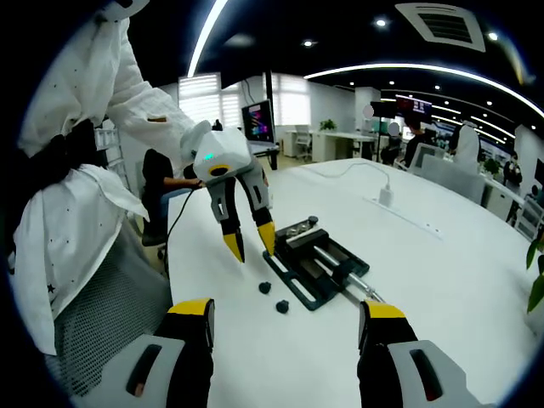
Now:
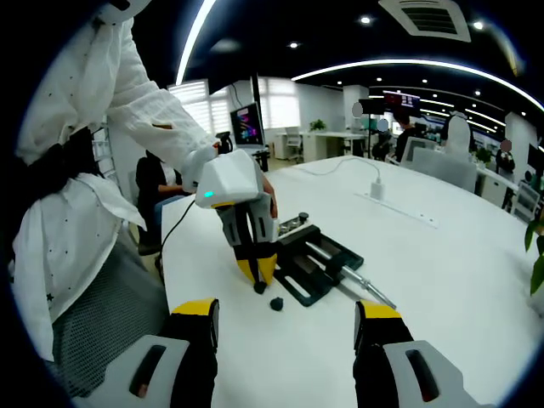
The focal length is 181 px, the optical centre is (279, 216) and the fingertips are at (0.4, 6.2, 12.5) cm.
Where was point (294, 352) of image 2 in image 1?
[296, 354]
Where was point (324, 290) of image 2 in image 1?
[329, 295]
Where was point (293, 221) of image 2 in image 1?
[302, 224]
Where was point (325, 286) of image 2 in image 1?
[331, 292]
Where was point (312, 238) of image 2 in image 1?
[320, 242]
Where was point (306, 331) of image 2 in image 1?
[309, 334]
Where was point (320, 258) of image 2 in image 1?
[327, 263]
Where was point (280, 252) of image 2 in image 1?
[287, 254]
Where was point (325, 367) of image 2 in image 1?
[326, 371]
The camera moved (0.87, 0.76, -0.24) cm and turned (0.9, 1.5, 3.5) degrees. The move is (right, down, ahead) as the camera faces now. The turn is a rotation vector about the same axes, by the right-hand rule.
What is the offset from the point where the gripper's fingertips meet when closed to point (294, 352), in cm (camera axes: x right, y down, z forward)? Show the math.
In image 1: (296, 354)
Lens distortion: too large to triangulate
Depth by eye ≈ 16.8 cm
Right of the camera ≈ 1.8 cm
Down from the camera ≈ 16.0 cm
Offset = (right, down, depth) − fingertips = (1.8, 16.0, 16.8) − (0.4, 6.2, 12.5) = (1.4, 9.8, 4.3) cm
Would closing now pinch that exact spot? no
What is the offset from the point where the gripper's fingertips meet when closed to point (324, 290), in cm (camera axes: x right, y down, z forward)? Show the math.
In image 1: (329, 295)
Lens distortion: small
With the camera's turn undone = (329, 295) rotated by (-0.9, -1.5, -3.5) degrees = (329, 295)
Disparity in x = 329 − 324 = 5 px, too small to triangulate
Depth by eye ≈ 23.2 cm
Right of the camera ≈ 6.2 cm
Down from the camera ≈ 10.3 cm
Offset = (right, down, depth) − fingertips = (6.2, 10.3, 23.2) − (0.4, 6.2, 12.5) = (5.8, 4.1, 10.7) cm
Would closing now pinch that exact spot? no
